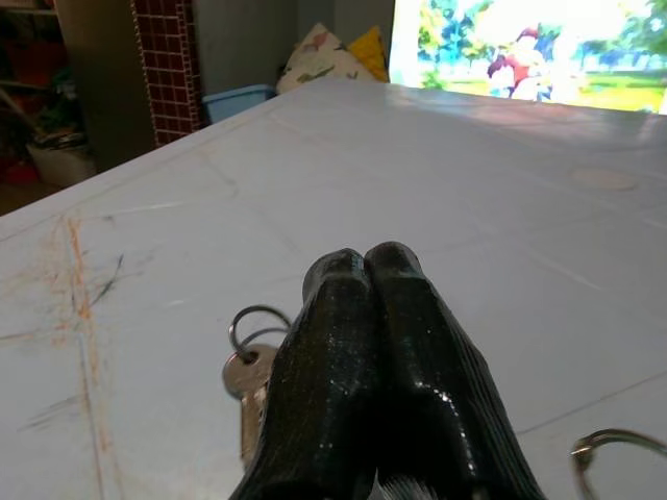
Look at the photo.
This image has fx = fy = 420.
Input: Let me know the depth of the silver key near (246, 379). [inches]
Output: around 6.0 in
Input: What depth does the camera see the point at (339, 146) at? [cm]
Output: around 41.5 cm
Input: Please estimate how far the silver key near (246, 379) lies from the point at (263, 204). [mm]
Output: around 157 mm
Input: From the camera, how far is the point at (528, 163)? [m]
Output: around 0.398 m
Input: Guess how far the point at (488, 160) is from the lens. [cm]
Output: around 39.6 cm
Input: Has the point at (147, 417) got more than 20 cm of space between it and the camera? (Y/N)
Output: N
